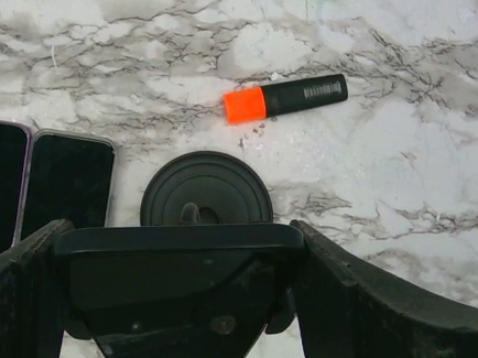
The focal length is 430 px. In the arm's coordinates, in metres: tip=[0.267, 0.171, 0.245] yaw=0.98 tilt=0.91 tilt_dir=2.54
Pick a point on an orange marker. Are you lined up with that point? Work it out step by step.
Orange marker: pixel (297, 95)
Where the gripper would land if lowered straight down: (180, 231)
Gap right in the image ≈ 0.093 m
Gap up in the image ≈ 0.093 m
Image right, in the arm's axes = (cos(yaw), sin(yaw)) = (cos(0.98), sin(0.98)) = (0.557, 0.830)
Image up, in the arm's axes = (-sin(yaw), cos(yaw)) = (-0.830, 0.557)
Move = gap right × image right + gap up × image up = 0.093 × (0.557, 0.830) + 0.093 × (-0.830, 0.557) = (-0.025, 0.129) m
Goal = tip + move = (0.267, 0.171) + (-0.025, 0.129) = (0.242, 0.300) m
Length of the move = √((-0.025)² + 0.129²) = 0.131 m
Lined up (within 0.02 m)? 0.131 ≥ 0.02, so no
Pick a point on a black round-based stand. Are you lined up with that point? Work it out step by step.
Black round-based stand: pixel (202, 187)
Where the gripper would land if lowered straight down: (180, 231)
Gap right in the image ≈ 0.010 m
Gap up in the image ≈ 0.017 m
Image right, in the arm's axes = (cos(yaw), sin(yaw)) = (cos(0.98), sin(0.98)) = (0.557, 0.830)
Image up, in the arm's axes = (-sin(yaw), cos(yaw)) = (-0.830, 0.557)
Move = gap right × image right + gap up × image up = 0.010 × (0.557, 0.830) + 0.017 × (-0.830, 0.557) = (-0.009, 0.018) m
Goal = tip + move = (0.267, 0.171) + (-0.009, 0.018) = (0.258, 0.189) m
Length of the move = √((-0.009)² + 0.018²) = 0.02012 m
Lined up (within 0.02 m)? 0.02012 ≥ 0.02, so no
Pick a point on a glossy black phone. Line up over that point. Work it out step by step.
Glossy black phone: pixel (69, 165)
Where the gripper would land if lowered straight down: (180, 231)
Gap right in the image ≈ -0.101 m
Gap up in the image ≈ 0.038 m
Image right, in the arm's axes = (cos(yaw), sin(yaw)) = (cos(0.98), sin(0.98)) = (0.557, 0.830)
Image up, in the arm's axes = (-sin(yaw), cos(yaw)) = (-0.830, 0.557)
Move = gap right × image right + gap up × image up = -0.101 × (0.557, 0.830) + 0.038 × (-0.830, 0.557) = (-0.088, -0.063) m
Goal = tip + move = (0.267, 0.171) + (-0.088, -0.063) = (0.179, 0.108) m
Length of the move = √((-0.088)² + (-0.063)²) = 0.108 m
Lined up to begin with (within 0.02 m)? 0.108 ≥ 0.02, so no
